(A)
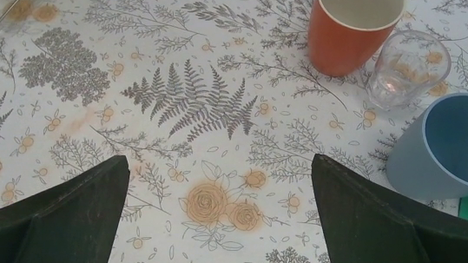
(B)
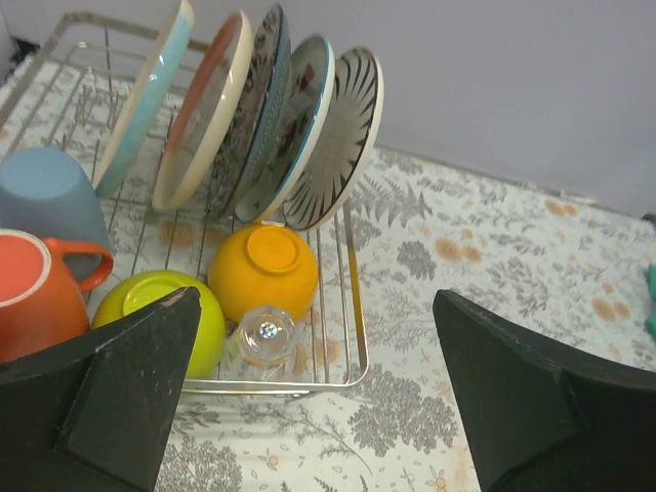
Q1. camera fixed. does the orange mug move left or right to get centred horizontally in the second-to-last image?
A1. left

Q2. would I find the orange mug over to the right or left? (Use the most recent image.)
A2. left

